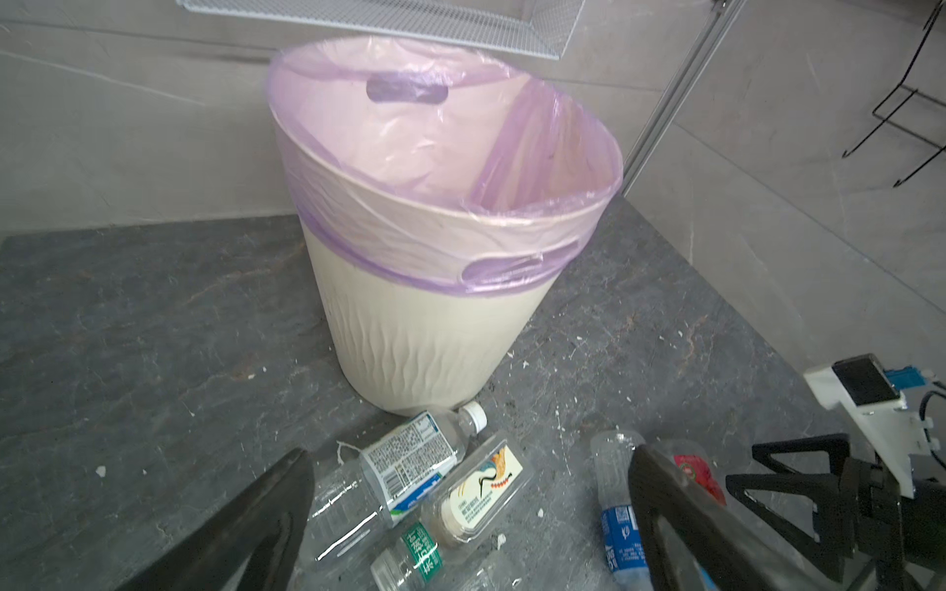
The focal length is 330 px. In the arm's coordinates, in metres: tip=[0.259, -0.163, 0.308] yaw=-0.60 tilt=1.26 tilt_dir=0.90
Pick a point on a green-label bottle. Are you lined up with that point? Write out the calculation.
Green-label bottle: at (414, 555)
Going straight down, the gripper lands at: (407, 578)
Offset right in the image ≈ 0.004 m
Offset up in the image ≈ 0.014 m
Image right, in the arm's axes = (cos(yaw), sin(yaw)) = (cos(-0.60), sin(-0.60)) = (0.825, -0.565)
Image up, in the arm's axes = (-sin(yaw), cos(yaw)) = (0.565, 0.825)
Move = offset right * image right + offset up * image up = 0.004 * (0.825, -0.565) + 0.014 * (0.565, 0.825) = (0.011, 0.009) m
Target = tip + move = (0.259, -0.163) + (0.011, 0.009) = (0.270, -0.154) m
Length of the move = sqrt(0.011^2 + 0.009^2) = 0.014 m
Lined up (within 0.02 m)? 0.014 < 0.02, so yes
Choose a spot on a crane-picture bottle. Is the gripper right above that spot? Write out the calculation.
Crane-picture bottle: at (481, 486)
Going straight down, the gripper lands at: (407, 578)
Offset right in the image ≈ 0.059 m
Offset up in the image ≈ 0.060 m
Image right, in the arm's axes = (cos(yaw), sin(yaw)) = (cos(-0.60), sin(-0.60)) = (0.825, -0.565)
Image up, in the arm's axes = (-sin(yaw), cos(yaw)) = (0.565, 0.825)
Move = offset right * image right + offset up * image up = 0.059 * (0.825, -0.565) + 0.060 * (0.565, 0.825) = (0.083, 0.016) m
Target = tip + move = (0.259, -0.163) + (0.083, 0.016) = (0.342, -0.147) m
Length of the move = sqrt(0.083^2 + 0.016^2) = 0.085 m
Lined up (within 0.02 m)? 0.085 >= 0.02, so no
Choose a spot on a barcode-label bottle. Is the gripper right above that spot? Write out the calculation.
Barcode-label bottle: at (409, 461)
Going straight down, the gripper lands at: (407, 578)
Offset right in the image ≈ -0.009 m
Offset up in the image ≈ 0.075 m
Image right, in the arm's axes = (cos(yaw), sin(yaw)) = (cos(-0.60), sin(-0.60)) = (0.825, -0.565)
Image up, in the arm's axes = (-sin(yaw), cos(yaw)) = (0.565, 0.825)
Move = offset right * image right + offset up * image up = -0.009 * (0.825, -0.565) + 0.075 * (0.565, 0.825) = (0.035, 0.067) m
Target = tip + move = (0.259, -0.163) + (0.035, 0.067) = (0.294, -0.096) m
Length of the move = sqrt(0.035^2 + 0.067^2) = 0.076 m
Lined up (within 0.02 m)? 0.076 >= 0.02, so no
